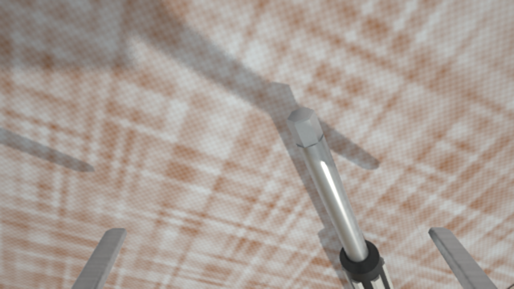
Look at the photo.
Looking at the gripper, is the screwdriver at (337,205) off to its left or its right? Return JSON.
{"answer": "right"}
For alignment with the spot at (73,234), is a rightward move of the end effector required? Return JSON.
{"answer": false}
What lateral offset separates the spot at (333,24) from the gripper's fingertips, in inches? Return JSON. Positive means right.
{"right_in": 0.6}
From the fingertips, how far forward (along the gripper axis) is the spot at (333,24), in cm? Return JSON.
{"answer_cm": 2.1}
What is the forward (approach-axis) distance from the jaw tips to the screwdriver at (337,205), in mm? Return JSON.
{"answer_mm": 9}
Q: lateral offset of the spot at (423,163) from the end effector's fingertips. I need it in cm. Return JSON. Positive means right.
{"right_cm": 6.0}
